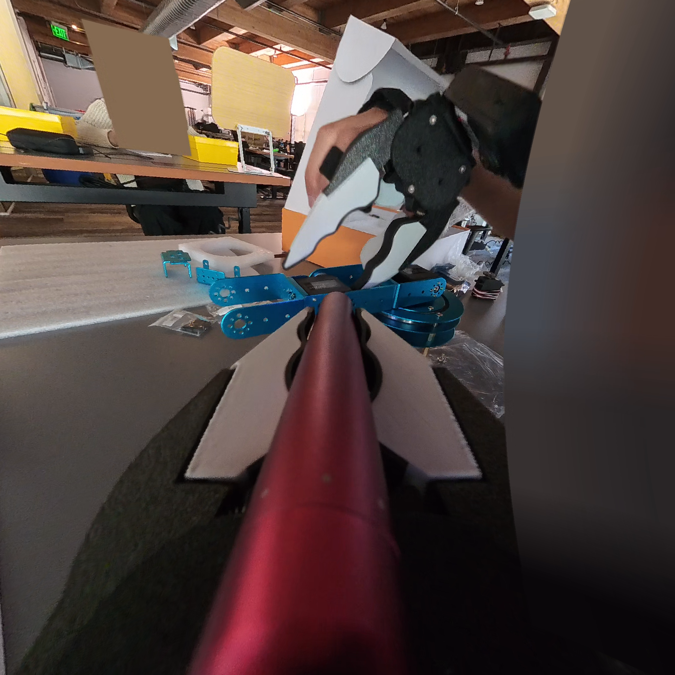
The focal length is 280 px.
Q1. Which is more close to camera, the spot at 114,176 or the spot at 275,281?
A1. the spot at 275,281

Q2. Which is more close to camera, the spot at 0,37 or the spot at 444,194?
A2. the spot at 444,194

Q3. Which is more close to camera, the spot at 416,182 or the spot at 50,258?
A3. the spot at 416,182

